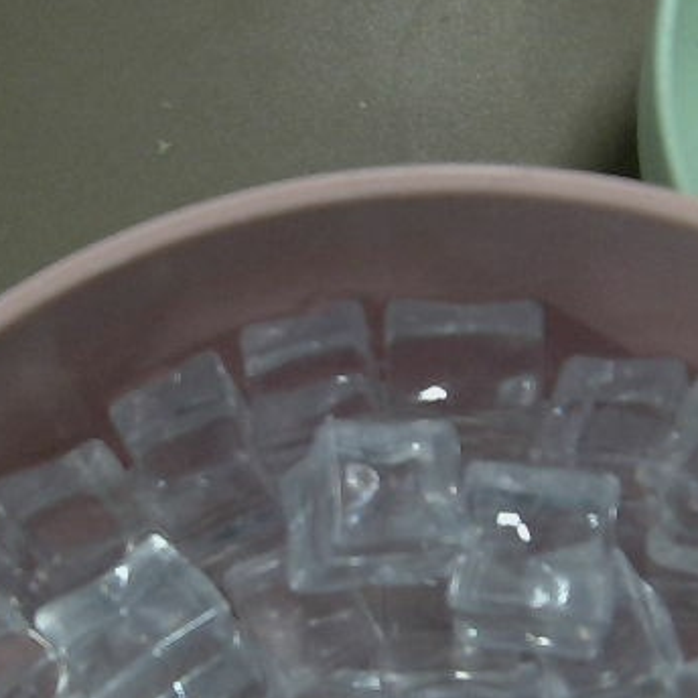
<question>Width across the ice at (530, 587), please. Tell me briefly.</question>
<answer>2.2 cm</answer>
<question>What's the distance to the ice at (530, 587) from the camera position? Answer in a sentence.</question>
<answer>The depth is 14.5 cm.</answer>
